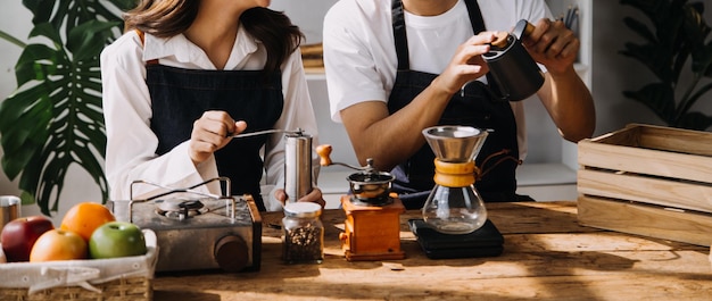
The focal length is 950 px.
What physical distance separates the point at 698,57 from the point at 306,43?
1.66m

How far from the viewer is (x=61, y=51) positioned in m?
3.56

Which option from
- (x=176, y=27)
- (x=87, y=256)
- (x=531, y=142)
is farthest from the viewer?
(x=531, y=142)

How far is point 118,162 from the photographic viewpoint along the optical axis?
2.41 meters

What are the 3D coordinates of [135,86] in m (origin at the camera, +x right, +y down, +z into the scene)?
(-0.56, -0.16, 2.44)

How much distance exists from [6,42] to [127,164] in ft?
6.45

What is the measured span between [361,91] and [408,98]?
6.0 inches

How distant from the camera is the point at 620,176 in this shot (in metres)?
2.08

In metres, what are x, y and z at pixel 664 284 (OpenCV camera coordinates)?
(0.57, 0.25, 1.77)

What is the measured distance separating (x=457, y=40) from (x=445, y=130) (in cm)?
77

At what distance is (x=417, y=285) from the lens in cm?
176

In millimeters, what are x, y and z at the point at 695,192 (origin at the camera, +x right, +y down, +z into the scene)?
(711, 88, 1996)

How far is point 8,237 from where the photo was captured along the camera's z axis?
5.39 feet

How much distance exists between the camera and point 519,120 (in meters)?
2.82

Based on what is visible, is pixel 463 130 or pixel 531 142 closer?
pixel 463 130

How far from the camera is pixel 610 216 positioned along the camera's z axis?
2105mm

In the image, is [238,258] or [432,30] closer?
[238,258]

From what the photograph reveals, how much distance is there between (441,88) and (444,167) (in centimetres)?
55

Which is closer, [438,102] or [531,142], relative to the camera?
[438,102]

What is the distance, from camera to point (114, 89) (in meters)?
2.42

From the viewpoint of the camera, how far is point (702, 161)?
1980 millimetres

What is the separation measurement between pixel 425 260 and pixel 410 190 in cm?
80

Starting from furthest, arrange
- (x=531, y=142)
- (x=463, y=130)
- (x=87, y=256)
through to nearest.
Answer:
(x=531, y=142)
(x=463, y=130)
(x=87, y=256)
